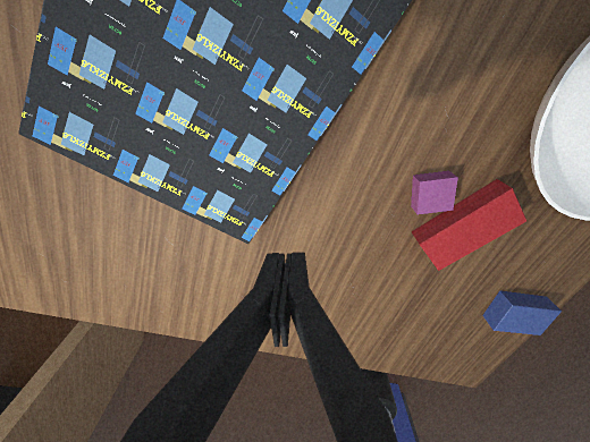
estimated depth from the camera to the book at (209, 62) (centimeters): 17.8
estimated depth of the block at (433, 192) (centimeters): 22.7
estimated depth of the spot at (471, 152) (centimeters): 22.5
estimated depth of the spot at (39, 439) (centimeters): 91.3
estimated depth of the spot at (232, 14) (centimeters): 16.4
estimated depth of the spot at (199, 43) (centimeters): 17.3
